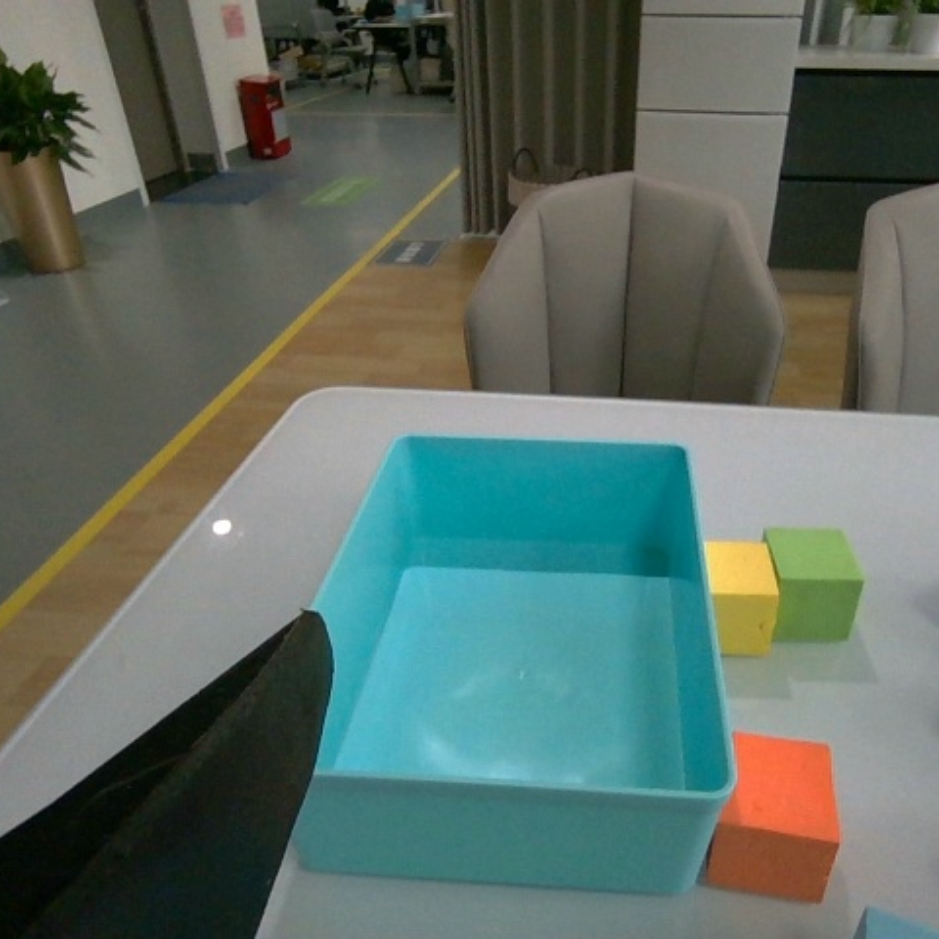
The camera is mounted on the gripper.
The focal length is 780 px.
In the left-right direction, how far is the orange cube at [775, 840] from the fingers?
3.9 inches right, approximately.
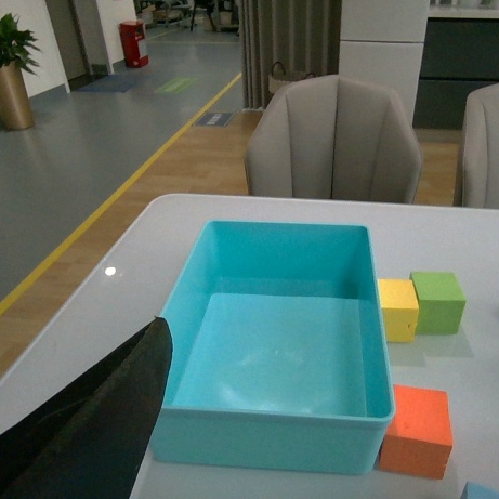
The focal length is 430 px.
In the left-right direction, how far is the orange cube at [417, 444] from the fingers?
3.9 inches right, approximately.
